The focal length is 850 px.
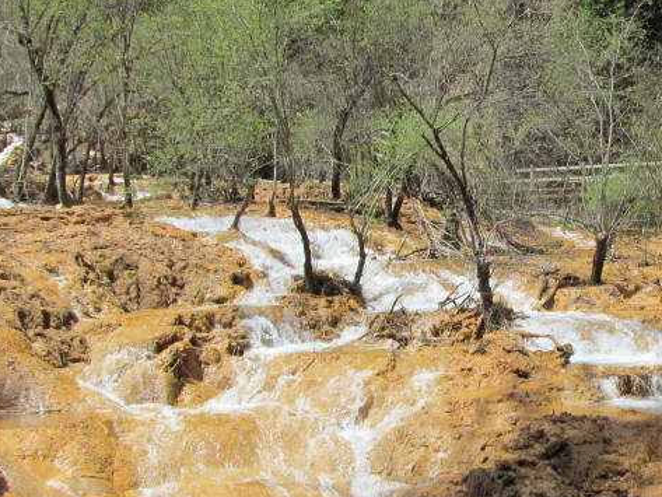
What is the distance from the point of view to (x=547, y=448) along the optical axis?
31.8 ft

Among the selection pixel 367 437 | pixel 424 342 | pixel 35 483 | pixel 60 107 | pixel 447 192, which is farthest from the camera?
pixel 60 107

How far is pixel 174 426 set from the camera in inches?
405

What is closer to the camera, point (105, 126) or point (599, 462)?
point (599, 462)

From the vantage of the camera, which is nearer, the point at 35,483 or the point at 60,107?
the point at 35,483

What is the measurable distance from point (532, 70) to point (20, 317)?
13.6 m

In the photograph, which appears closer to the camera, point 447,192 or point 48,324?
point 48,324

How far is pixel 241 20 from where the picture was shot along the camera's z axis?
14.9 m

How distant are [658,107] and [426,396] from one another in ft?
31.9

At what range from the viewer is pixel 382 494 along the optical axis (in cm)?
947

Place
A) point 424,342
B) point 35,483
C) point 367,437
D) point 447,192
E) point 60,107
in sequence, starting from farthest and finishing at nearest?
1. point 60,107
2. point 447,192
3. point 424,342
4. point 367,437
5. point 35,483

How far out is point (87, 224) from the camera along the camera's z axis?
16437mm

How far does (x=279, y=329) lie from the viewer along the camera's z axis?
13395mm

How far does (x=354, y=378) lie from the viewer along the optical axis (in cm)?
1134

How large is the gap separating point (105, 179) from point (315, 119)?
1158cm

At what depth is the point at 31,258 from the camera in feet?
45.6

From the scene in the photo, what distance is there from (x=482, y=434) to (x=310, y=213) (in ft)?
39.5

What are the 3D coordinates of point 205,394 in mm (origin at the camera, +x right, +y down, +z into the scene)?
(-1570, 1884, 11462)

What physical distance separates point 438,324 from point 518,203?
25.9 feet

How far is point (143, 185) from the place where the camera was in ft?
89.4

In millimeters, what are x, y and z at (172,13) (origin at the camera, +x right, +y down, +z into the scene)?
(-3372, -5190, 19881)

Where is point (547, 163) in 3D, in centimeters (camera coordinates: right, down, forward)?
(596, -236, 2286)

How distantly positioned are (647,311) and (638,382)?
4.05 metres
